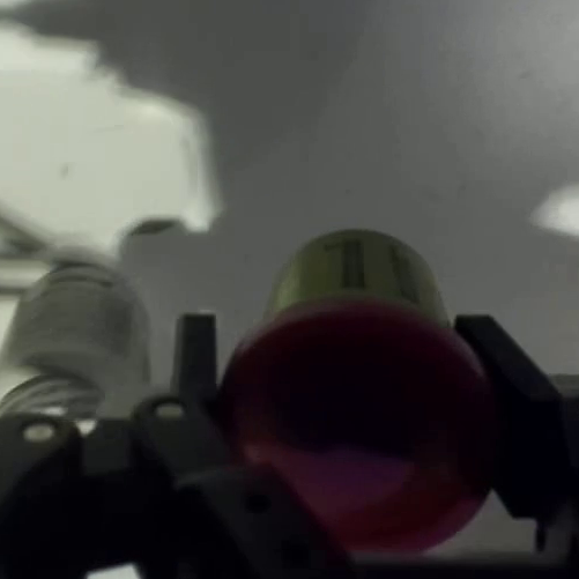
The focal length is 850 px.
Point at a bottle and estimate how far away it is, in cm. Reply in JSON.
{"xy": [68, 373], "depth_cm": 21.7}
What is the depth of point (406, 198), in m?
0.272
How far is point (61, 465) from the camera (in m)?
0.112
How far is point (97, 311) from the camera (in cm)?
25.1
